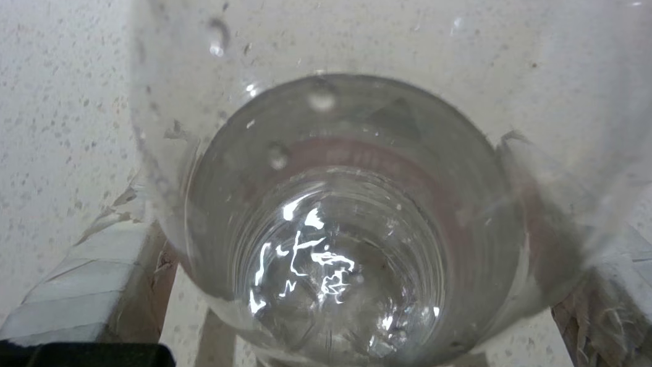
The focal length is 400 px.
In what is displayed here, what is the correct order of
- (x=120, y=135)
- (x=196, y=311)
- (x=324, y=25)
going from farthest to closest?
1. (x=324, y=25)
2. (x=120, y=135)
3. (x=196, y=311)

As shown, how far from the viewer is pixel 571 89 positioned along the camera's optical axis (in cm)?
21.3

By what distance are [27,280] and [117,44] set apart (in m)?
0.14

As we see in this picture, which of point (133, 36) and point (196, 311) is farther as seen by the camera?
point (133, 36)

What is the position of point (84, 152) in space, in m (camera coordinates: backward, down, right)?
(-0.198, -0.016, -0.123)

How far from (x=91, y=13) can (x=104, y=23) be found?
1.3 centimetres

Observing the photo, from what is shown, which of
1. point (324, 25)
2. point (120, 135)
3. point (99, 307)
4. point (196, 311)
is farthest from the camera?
point (324, 25)

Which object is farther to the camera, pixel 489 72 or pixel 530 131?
pixel 489 72

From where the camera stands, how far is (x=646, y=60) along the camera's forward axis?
0.720 feet

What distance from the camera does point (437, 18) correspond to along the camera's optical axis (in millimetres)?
240

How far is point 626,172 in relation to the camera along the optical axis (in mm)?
203

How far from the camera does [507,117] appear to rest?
8.31 inches

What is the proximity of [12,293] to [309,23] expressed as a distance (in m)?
0.20

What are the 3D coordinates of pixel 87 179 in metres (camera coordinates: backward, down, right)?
(-0.192, -0.002, -0.118)

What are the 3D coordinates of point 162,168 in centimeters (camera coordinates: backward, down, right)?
(-18.7, -0.7, -7.8)

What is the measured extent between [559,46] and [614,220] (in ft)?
0.34

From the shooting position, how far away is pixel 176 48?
209 millimetres

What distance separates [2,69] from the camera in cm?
21.6

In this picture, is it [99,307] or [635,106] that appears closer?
[99,307]

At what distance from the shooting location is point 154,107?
0.651ft

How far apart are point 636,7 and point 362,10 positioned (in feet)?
0.53

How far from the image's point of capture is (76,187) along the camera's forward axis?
19.0 cm

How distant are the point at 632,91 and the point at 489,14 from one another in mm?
89
